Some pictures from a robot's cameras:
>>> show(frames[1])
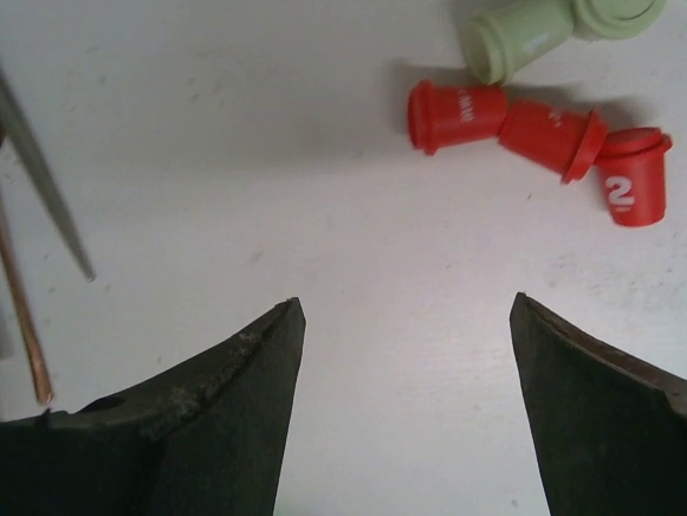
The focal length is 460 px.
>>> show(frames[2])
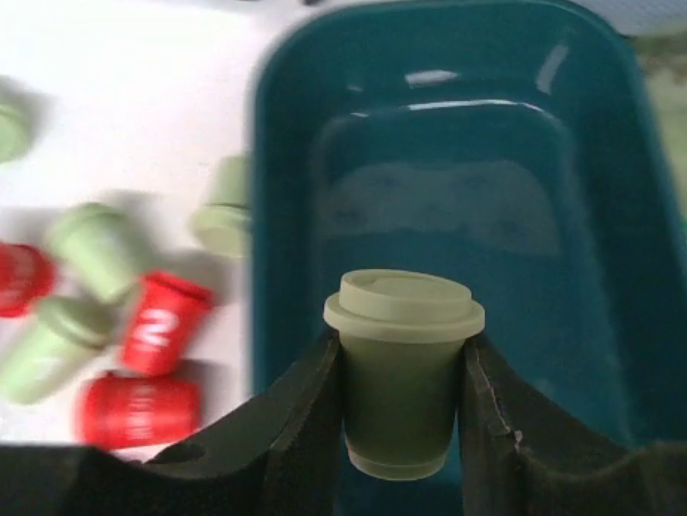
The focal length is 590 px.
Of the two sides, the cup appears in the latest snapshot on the left.
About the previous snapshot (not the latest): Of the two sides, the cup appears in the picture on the right.
